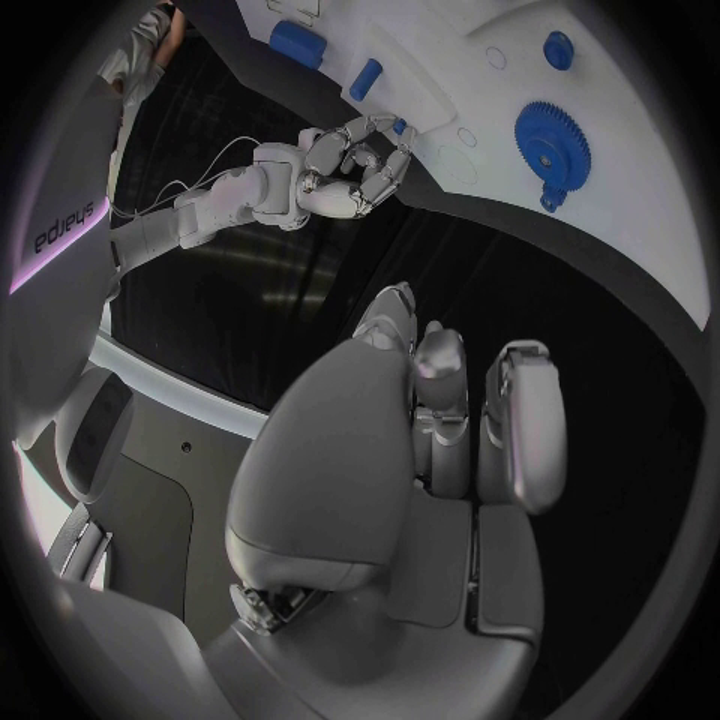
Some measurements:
Prompt: In this photo, does the spot at (459, 171) lie less than 0.1 meters from the point the shot was taken from? Write 1 for yes and 0 for no.
Response: 0

Prompt: How far does the camera sit from the spot at (489, 177)?
Response: 0.172 meters

Prompt: Distance of the spot at (450, 147) from the lens?
Response: 0.179 meters

Prompt: Can you tell how far the spot at (218, 165) is from the camera?
Response: 0.547 meters

Prompt: Determine whether the spot at (378, 138) or the spot at (390, 138) is closer to the camera.
Response: The spot at (390, 138)

Prompt: Range to the spot at (477, 185)?
Response: 0.205 meters

Prompt: Please compute the straight-line distance between the spot at (390, 138) and the spot at (459, 171).
Response: 0.114 meters

Prompt: Give the 3D distance separating the spot at (378, 138) and the spot at (218, 165).
Response: 0.747 meters

